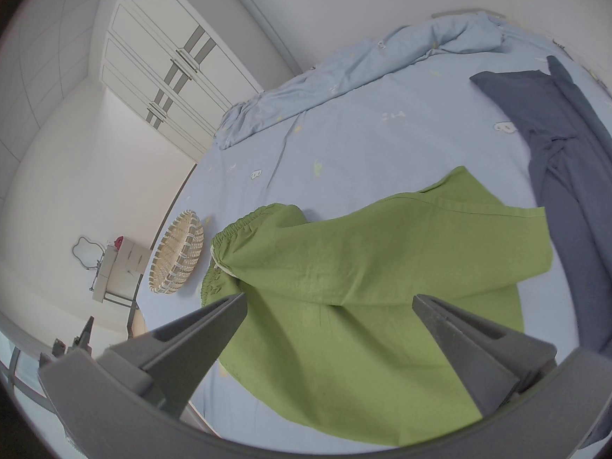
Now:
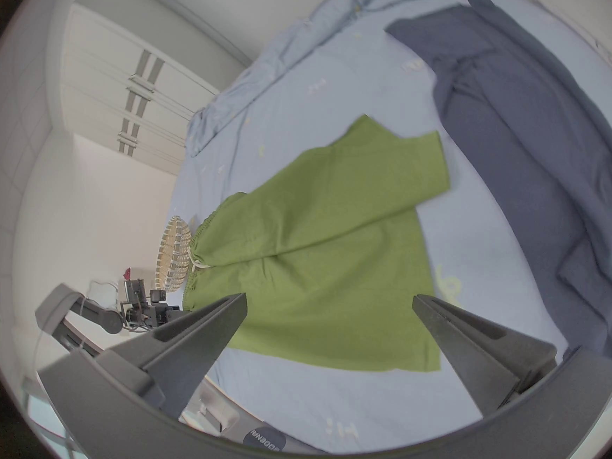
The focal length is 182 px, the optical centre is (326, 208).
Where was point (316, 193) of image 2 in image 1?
[413, 247]
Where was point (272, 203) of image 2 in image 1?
[357, 248]
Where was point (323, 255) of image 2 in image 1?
[406, 322]
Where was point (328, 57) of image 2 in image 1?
[404, 87]
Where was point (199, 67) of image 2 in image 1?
[249, 61]
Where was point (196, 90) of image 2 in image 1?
[239, 83]
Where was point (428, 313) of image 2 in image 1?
on the gripper
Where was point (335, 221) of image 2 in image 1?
[431, 285]
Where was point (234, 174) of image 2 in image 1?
[276, 184]
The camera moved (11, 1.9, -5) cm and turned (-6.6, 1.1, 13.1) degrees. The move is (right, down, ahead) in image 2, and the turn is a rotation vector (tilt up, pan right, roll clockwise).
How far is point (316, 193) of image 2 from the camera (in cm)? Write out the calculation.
Match in image 1: (413, 247)
Lens distortion: too large to triangulate
Depth by eye ≈ 24.1 cm
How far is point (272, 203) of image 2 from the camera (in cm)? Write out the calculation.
Match in image 1: (357, 248)
Lens distortion: small
With the camera's turn undone = (357, 248) rotated by (6.6, -1.1, -13.1) degrees = (359, 219)
Disparity in x = 359 - 272 = 87 px
Pixels from centre = 359 - 326 = 33 px
Depth = (focal length × move right - pixels from centre × move ahead) / disparity = (182 × 11 - 33 × (-5)) / 87 = (2002 - (-165)) / 87 = 2167 / 87 = 24.9 cm
